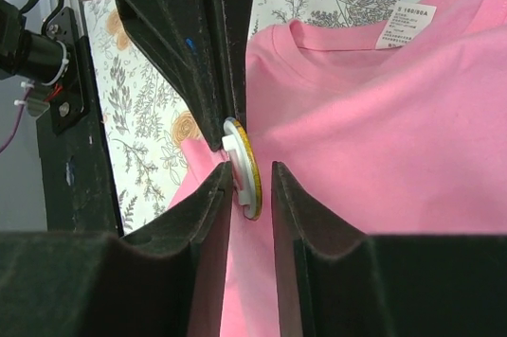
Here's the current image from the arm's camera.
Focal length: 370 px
The sideways direction that takes the gripper away from the pink fabric at [428, 136] is left.
Answer: to be horizontally centred in the photo, the white label moves left.
Toward the white label, the pink fabric at [428, 136] must move in the image in this vertical direction: up.
